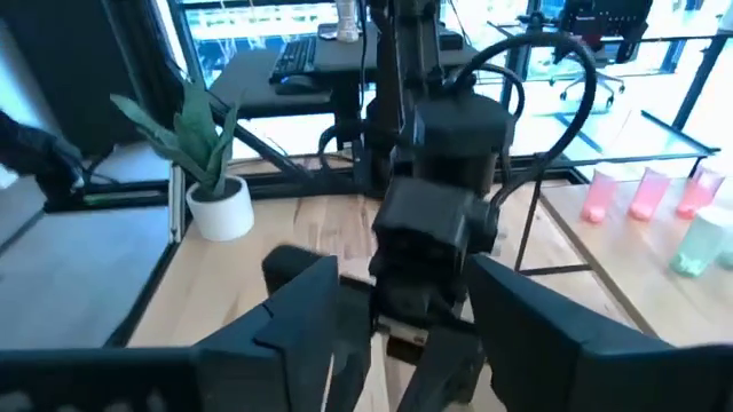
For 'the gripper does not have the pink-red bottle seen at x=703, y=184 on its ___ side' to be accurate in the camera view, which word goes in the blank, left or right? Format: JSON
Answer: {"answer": "left"}
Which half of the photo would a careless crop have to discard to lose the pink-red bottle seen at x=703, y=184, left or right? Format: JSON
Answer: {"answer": "right"}
